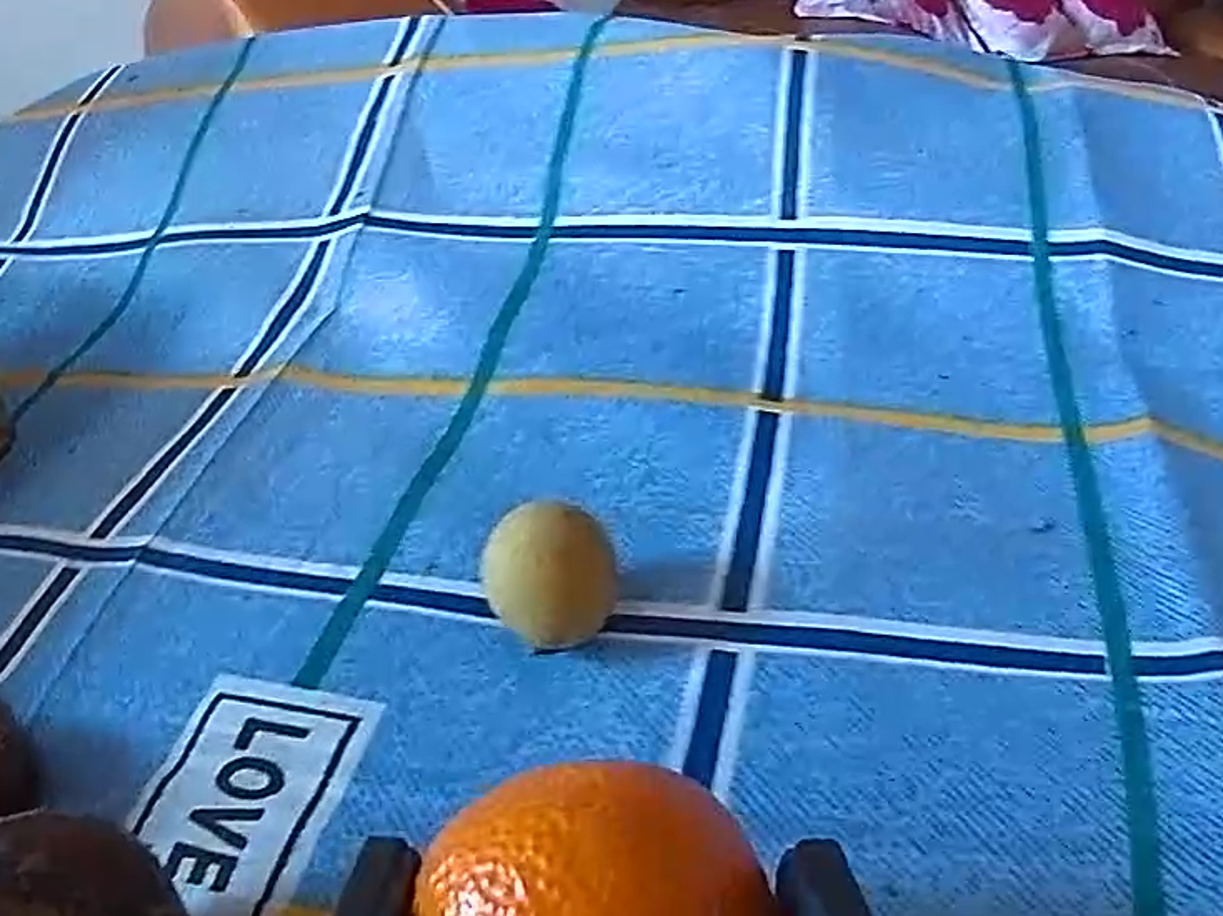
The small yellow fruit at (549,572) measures twenty-six millimetres across.
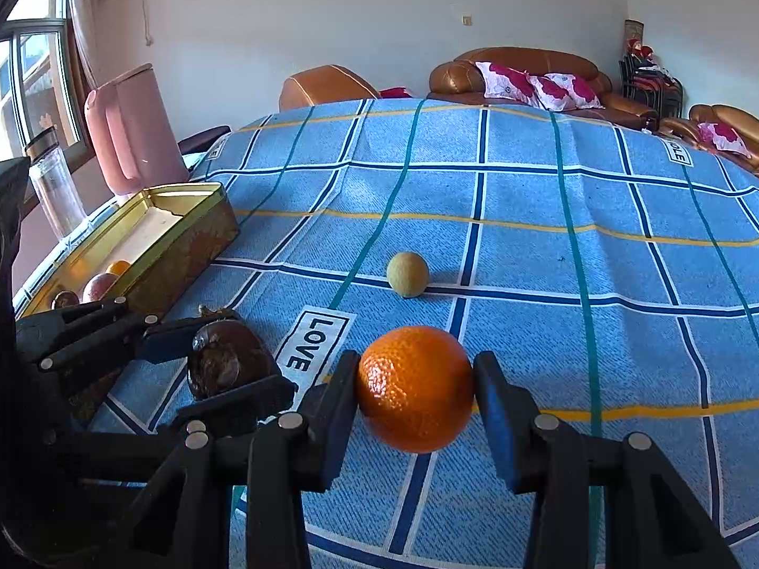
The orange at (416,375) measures thirty-eight millimetres across.
